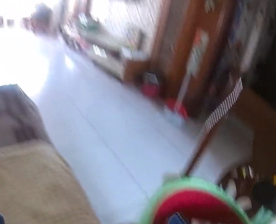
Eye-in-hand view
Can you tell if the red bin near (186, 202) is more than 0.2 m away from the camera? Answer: yes
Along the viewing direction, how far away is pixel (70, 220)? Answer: 0.27 m
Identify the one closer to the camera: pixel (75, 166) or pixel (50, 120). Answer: pixel (75, 166)
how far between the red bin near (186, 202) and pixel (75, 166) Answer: 1.10 m
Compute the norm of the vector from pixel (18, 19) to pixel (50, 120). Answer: 4.01 m
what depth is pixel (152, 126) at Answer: 2.00 m
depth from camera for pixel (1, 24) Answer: 4.06 m
